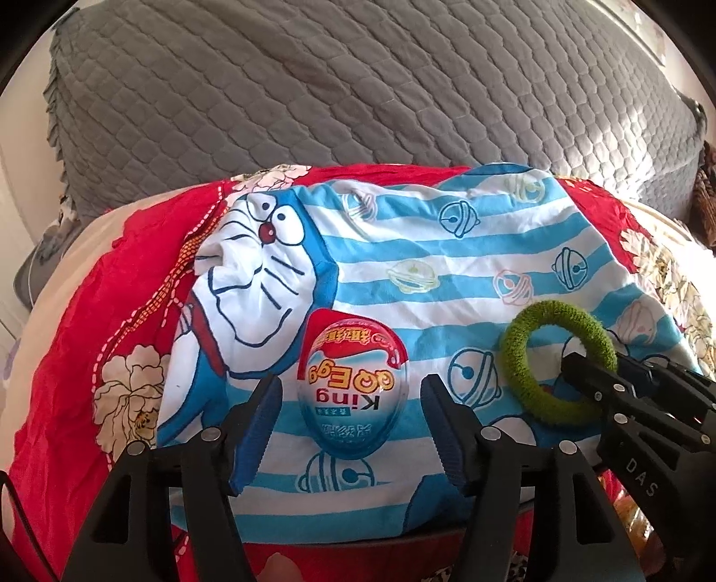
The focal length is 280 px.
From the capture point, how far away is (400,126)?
0.359m

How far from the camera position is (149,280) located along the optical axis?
0.206 m

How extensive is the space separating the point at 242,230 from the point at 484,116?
433 millimetres

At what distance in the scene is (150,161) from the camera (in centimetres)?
33.6

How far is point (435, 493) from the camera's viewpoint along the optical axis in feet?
0.285

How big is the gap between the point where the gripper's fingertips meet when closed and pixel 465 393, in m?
0.066

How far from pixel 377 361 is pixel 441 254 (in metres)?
0.133

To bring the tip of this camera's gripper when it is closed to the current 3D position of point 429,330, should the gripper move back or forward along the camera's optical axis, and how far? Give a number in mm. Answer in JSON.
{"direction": "forward", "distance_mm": 37}

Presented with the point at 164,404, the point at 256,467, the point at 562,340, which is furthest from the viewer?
the point at 562,340

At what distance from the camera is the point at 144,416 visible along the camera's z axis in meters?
0.136

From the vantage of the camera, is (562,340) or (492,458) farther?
(562,340)

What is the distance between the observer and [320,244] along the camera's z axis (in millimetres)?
213

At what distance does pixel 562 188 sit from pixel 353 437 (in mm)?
267

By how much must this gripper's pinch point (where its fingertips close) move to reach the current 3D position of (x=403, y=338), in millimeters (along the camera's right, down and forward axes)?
(30, -15, 34)

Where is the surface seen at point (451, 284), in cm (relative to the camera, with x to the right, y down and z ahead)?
(7.1, -1.6, 19.1)

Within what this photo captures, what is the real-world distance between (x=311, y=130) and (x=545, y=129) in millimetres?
433

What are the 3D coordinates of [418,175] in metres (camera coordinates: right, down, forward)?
(0.078, -0.157, 0.299)

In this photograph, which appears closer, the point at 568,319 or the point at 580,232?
the point at 568,319

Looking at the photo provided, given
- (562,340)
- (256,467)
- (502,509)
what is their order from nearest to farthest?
(502,509) < (256,467) < (562,340)

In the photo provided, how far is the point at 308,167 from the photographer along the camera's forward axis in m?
0.335

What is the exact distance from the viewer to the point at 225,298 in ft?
0.481

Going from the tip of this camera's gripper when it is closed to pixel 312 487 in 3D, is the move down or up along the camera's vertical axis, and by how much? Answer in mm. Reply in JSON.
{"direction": "down", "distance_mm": 47}

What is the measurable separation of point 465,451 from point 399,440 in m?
0.067

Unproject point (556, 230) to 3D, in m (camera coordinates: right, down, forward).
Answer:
(0.184, -0.069, 0.195)

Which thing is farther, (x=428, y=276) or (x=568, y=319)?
(x=428, y=276)

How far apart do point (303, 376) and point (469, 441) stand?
76 millimetres

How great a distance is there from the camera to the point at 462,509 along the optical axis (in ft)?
0.262
